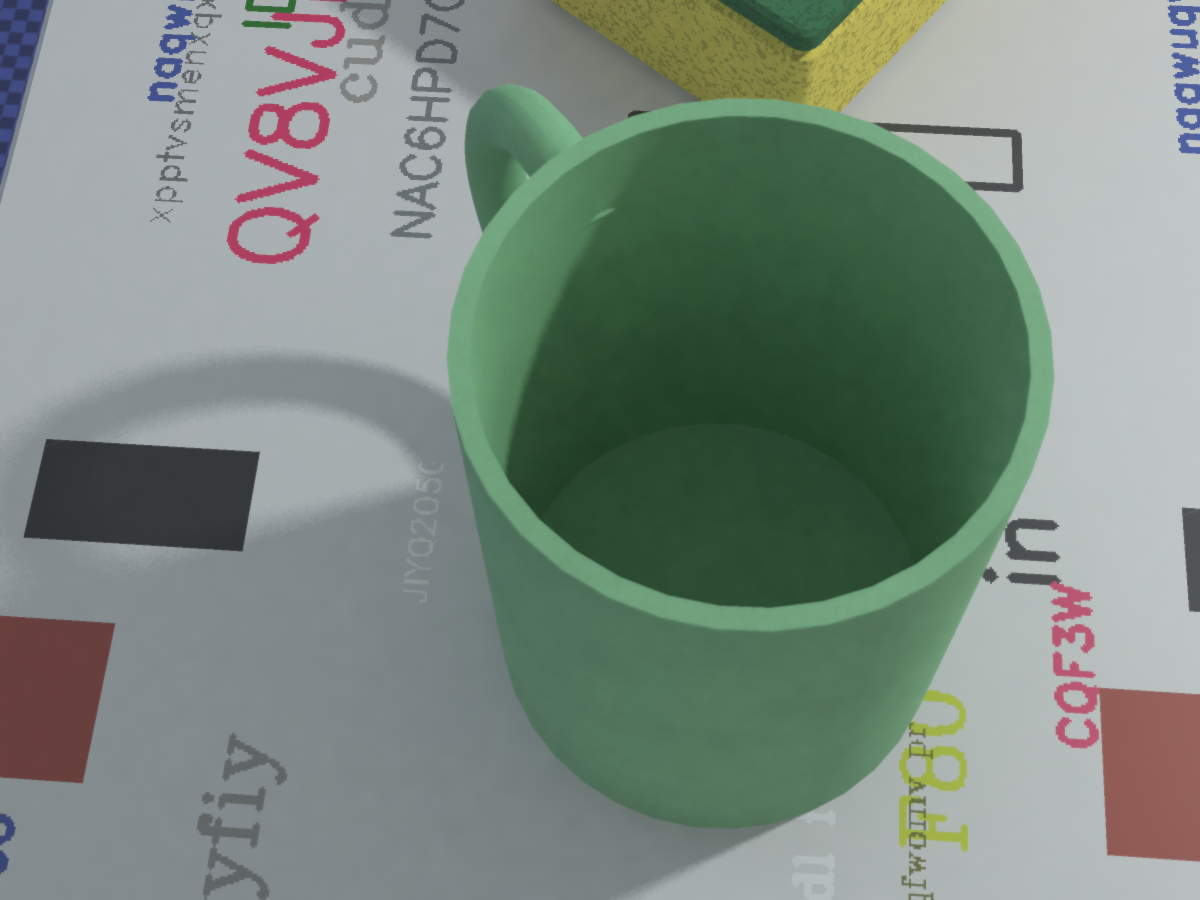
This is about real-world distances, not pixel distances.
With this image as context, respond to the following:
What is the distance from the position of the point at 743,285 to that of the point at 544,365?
3.5cm

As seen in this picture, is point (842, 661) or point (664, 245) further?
point (664, 245)

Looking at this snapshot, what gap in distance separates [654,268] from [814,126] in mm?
43

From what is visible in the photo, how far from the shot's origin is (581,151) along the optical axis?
0.245 meters

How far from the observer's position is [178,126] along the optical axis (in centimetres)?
37.1

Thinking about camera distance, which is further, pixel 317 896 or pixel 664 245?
pixel 317 896

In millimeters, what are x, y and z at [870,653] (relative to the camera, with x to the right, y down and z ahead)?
(35, 27, 232)

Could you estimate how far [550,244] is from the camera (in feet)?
0.837

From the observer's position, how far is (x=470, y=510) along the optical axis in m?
0.332

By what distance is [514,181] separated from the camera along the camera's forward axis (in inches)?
11.70

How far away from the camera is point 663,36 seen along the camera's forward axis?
36.0cm

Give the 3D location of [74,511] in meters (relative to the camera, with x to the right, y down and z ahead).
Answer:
(-0.099, 0.012, 0.333)

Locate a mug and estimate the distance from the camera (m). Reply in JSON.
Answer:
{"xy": [734, 437], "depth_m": 0.333}

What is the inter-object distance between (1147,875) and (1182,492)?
0.239ft

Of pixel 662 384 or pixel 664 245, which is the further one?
pixel 662 384

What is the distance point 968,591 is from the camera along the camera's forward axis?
0.243 meters

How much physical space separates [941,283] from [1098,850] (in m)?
0.109

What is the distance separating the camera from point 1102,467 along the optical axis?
33.3cm
